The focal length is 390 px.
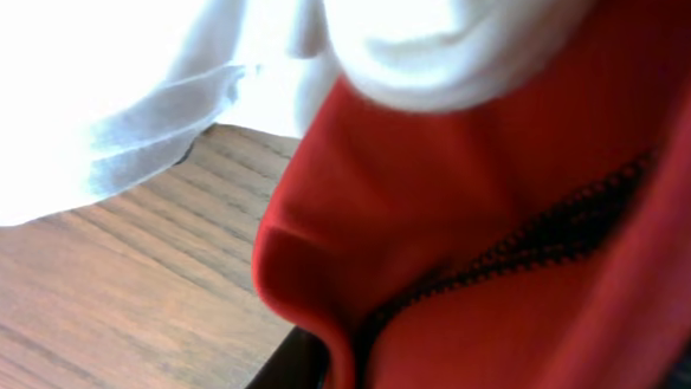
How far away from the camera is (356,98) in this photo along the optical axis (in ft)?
0.246

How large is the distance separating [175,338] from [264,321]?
0.119 feet

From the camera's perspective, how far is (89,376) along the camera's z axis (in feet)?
0.488

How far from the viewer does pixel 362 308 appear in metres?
0.090

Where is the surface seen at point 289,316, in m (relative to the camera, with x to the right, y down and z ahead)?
(-0.012, 0.026, 0.083)

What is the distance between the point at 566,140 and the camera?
0.226 ft

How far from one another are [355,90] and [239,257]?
0.180 feet

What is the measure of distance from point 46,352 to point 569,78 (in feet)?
0.636

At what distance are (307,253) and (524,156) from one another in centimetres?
5.0

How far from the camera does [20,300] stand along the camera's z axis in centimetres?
14.0

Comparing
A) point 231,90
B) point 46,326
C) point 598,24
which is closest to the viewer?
point 598,24

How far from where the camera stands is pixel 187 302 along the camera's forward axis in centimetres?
11.5

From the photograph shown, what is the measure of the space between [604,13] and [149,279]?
0.417 feet

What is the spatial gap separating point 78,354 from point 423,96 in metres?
0.156

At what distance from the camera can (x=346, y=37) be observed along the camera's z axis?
0.071 metres

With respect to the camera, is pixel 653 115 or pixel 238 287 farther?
pixel 238 287

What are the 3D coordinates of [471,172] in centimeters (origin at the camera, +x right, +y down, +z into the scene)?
(2.5, -0.4, 7.4)

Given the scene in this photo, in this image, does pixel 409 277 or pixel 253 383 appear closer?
pixel 253 383

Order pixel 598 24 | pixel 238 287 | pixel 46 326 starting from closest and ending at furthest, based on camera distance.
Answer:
pixel 598 24 < pixel 238 287 < pixel 46 326

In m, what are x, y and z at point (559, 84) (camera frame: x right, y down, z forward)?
(0.037, -0.019, 0.066)

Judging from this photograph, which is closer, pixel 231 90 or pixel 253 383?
pixel 253 383

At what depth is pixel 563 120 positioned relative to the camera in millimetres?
68

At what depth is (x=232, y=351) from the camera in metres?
0.119
